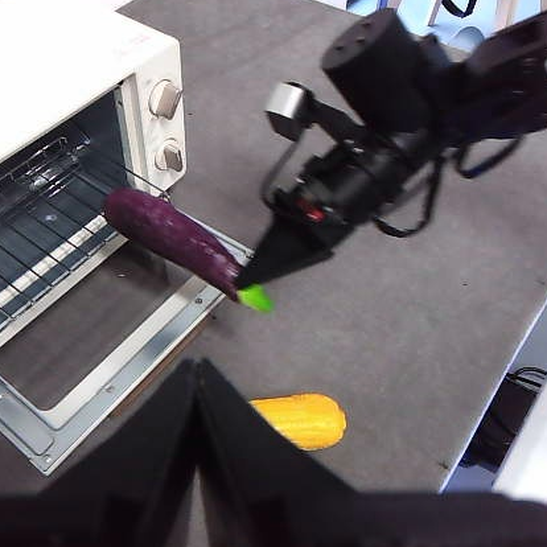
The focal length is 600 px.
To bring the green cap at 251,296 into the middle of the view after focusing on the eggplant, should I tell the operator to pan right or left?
right
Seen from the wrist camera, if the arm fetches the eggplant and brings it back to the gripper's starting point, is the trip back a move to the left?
no
